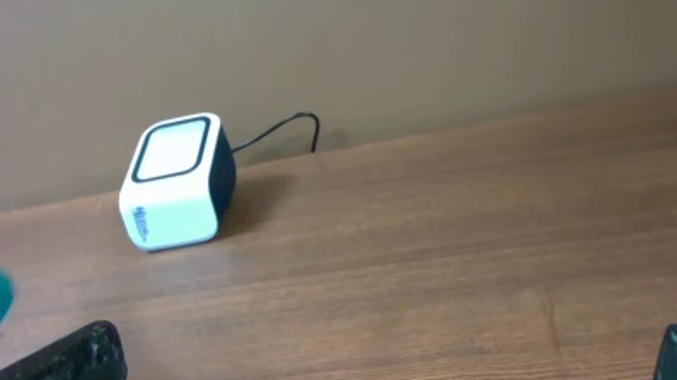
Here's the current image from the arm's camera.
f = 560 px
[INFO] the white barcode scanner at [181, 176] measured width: 10.7 cm.
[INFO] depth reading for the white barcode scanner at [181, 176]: 50.9 cm.
